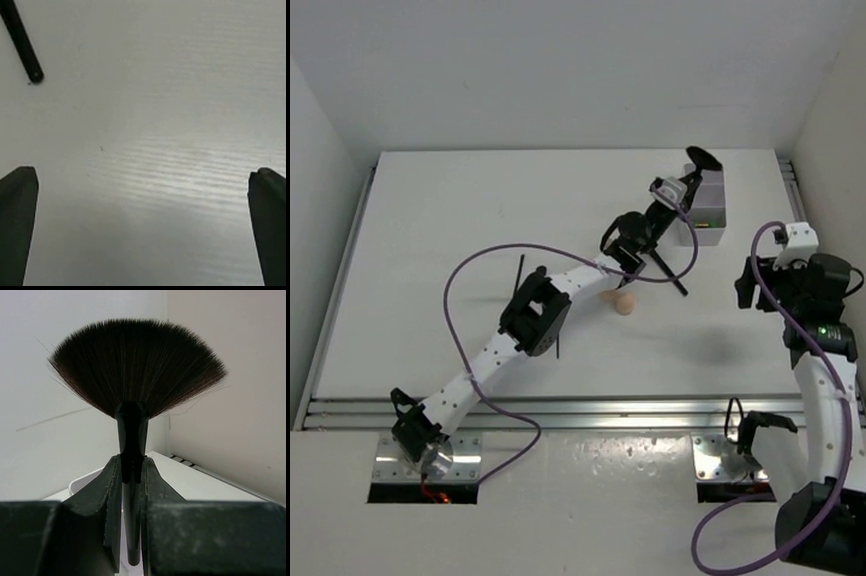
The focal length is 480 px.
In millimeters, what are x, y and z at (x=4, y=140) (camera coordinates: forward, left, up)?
(331, 95, 3)

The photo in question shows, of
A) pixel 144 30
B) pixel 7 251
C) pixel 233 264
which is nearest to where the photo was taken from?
pixel 7 251

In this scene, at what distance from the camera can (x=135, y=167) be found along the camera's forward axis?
32.4cm

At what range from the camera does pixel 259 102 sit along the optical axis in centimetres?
32.6

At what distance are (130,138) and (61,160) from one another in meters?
0.049

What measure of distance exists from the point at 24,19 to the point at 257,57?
16.9 cm

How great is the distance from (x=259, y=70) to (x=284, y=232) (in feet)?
0.759

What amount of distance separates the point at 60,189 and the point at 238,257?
0.126 metres

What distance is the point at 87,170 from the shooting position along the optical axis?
325mm

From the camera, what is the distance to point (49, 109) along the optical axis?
33.2 cm

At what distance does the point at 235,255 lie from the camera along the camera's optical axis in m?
0.315

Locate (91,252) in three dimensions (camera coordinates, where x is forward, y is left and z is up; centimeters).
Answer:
(31.9, 3.4, -7.1)

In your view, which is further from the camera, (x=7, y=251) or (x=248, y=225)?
(x=248, y=225)

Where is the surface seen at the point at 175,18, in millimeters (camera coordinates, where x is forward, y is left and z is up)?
(337, -23, 89)

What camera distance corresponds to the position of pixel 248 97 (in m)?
0.327

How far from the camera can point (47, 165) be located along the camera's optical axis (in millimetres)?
327

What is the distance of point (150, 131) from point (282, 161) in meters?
0.091

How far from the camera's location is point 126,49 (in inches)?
13.19

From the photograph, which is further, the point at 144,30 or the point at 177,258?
the point at 144,30

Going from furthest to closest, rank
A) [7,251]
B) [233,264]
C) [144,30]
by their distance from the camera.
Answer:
[144,30] → [233,264] → [7,251]

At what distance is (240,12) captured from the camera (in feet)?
1.100
